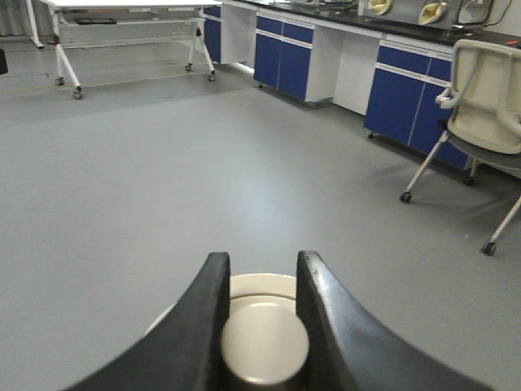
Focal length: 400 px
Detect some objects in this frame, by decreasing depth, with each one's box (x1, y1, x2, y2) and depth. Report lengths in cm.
1. blue cabinet: [203, 7, 221, 63]; 438.9 cm
2. blue cabinet: [254, 15, 313, 100]; 351.5 cm
3. blue cabinet: [365, 42, 467, 169]; 264.3 cm
4. beige mesh chair: [401, 40, 521, 256]; 174.2 cm
5. cream round plate: [230, 273, 296, 316]; 14.0 cm

